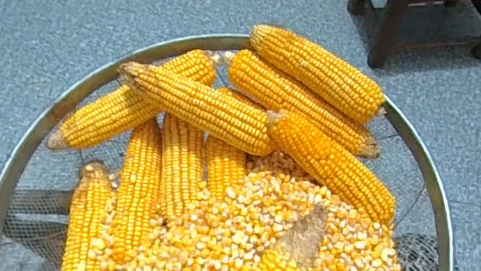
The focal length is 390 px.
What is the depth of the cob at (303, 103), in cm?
52.5
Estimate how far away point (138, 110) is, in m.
0.490
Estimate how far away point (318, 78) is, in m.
0.488
